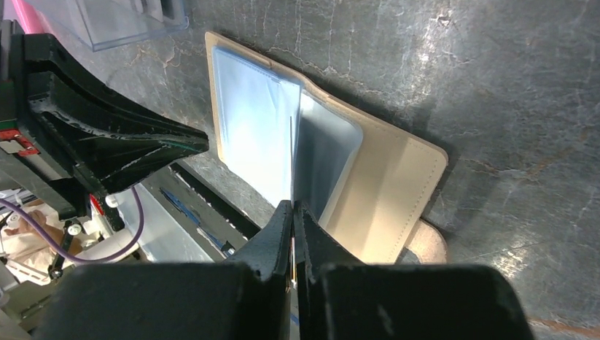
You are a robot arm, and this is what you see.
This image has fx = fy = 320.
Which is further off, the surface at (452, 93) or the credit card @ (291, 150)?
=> The credit card @ (291, 150) is further away.
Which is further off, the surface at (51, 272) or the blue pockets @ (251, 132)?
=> The surface at (51, 272) is further away.
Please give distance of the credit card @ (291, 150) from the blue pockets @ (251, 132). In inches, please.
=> That's roughly 1.4in.
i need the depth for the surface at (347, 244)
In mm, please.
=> Close to 184mm.
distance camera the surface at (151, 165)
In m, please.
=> 0.233m.
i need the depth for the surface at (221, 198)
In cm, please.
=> About 32.8cm.
